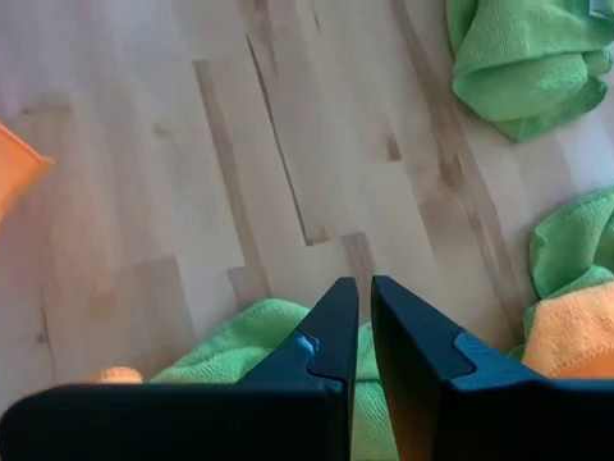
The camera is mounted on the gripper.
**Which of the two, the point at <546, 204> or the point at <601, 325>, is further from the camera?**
the point at <546, 204>

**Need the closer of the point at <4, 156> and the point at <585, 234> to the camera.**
the point at <4, 156>

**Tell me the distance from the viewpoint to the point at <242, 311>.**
0.285 metres

